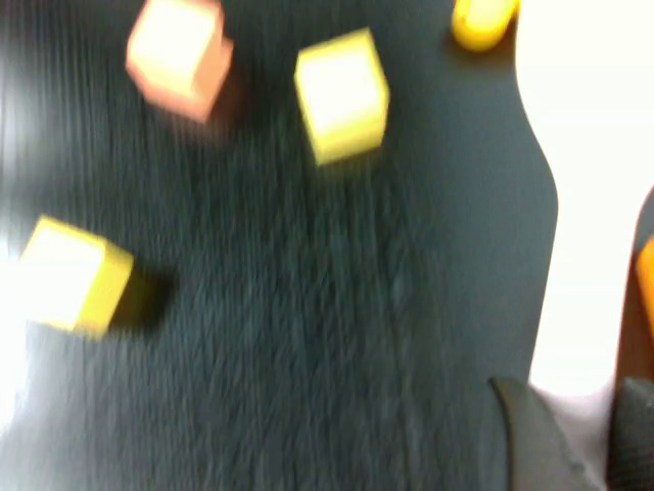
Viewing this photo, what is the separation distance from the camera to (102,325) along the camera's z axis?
312mm

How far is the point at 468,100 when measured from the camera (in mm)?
335

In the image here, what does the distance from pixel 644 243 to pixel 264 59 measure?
0.733ft

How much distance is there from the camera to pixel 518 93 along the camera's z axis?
33.6cm

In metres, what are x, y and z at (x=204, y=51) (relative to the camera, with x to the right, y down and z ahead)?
(-0.060, -0.104, 0.312)

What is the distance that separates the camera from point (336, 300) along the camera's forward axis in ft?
1.045

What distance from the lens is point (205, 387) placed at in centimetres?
31.3

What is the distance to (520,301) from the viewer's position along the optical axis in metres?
0.315

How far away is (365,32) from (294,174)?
0.090 m

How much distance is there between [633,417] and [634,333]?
0.226m

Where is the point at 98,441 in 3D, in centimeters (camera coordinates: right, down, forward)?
(-11.2, 9.0, 30.8)

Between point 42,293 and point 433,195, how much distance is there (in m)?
0.198

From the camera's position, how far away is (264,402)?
310 millimetres

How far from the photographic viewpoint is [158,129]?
1.113 feet
